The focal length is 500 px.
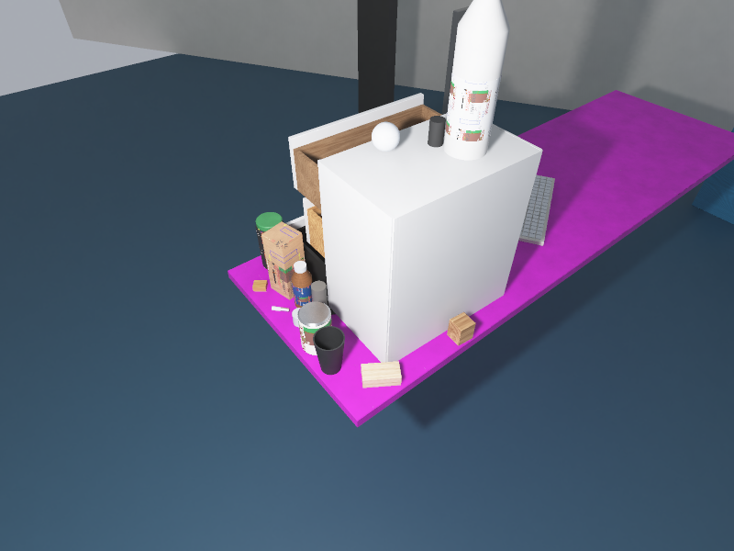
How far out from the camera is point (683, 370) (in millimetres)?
2252

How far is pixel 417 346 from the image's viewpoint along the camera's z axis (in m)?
1.166

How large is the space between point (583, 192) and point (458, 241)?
0.841 m

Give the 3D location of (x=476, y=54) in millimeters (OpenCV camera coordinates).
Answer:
(185, -373, 846)

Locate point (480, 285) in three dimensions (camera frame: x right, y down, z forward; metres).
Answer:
(0.268, 0.023, 1.182)

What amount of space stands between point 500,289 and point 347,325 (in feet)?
1.306

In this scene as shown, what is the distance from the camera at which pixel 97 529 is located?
1.759 metres

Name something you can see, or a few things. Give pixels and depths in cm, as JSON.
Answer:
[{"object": "bottle", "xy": [301, 284], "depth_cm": 119.7}, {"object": "can", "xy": [312, 323], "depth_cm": 108.2}, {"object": "ball", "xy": [385, 136], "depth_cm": 96.4}, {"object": "block", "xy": [381, 374], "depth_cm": 108.5}]

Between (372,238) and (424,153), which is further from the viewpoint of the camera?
(424,153)

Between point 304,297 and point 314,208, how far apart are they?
0.734ft

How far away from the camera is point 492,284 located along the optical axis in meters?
1.219

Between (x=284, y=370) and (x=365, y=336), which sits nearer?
(x=365, y=336)

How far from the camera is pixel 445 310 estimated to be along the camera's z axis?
114.8cm

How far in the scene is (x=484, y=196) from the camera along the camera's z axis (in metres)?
0.974

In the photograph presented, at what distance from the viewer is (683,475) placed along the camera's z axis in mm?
1903

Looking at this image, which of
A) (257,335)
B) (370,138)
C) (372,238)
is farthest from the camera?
(257,335)

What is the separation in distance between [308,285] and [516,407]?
1.303 m

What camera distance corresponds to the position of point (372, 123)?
3.811ft
